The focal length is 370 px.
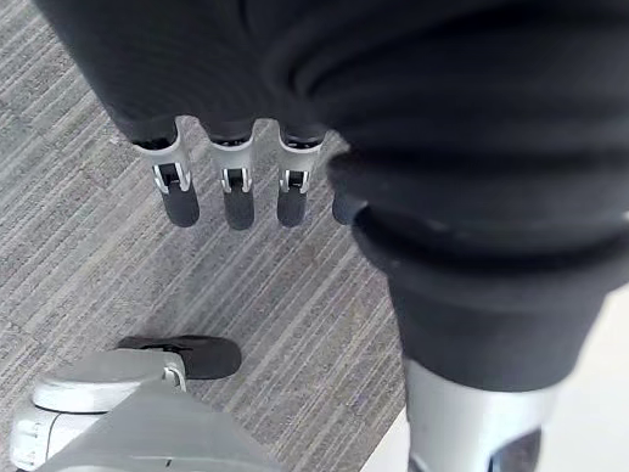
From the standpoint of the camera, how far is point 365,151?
0.068 metres

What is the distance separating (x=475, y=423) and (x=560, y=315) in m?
0.025

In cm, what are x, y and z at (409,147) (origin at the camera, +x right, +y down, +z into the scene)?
(1.5, -1.4, 6.1)

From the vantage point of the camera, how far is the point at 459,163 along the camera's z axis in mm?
56

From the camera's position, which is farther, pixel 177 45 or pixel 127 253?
pixel 127 253

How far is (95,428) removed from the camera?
0.618 ft

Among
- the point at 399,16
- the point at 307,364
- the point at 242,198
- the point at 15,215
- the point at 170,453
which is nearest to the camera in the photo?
the point at 399,16

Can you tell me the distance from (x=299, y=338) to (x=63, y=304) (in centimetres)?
35.4

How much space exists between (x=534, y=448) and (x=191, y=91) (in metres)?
0.106

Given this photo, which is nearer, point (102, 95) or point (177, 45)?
point (177, 45)

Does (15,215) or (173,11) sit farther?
(15,215)

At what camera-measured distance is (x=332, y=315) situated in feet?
2.079

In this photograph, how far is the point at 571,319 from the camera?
0.065 metres

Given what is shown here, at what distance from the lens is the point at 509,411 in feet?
0.226

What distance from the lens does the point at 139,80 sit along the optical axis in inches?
3.18

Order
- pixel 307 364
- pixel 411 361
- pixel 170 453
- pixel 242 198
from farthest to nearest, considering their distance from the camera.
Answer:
pixel 307 364
pixel 242 198
pixel 170 453
pixel 411 361

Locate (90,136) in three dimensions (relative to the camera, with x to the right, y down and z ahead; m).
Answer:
(-0.319, -0.141, 0.516)

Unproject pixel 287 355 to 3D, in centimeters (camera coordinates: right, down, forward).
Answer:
(-4.5, 20.0, 60.5)

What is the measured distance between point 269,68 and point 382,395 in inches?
26.52

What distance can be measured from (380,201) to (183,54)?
0.158 feet

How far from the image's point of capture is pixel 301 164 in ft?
0.486

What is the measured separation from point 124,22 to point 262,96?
29mm

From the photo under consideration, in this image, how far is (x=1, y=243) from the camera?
475mm
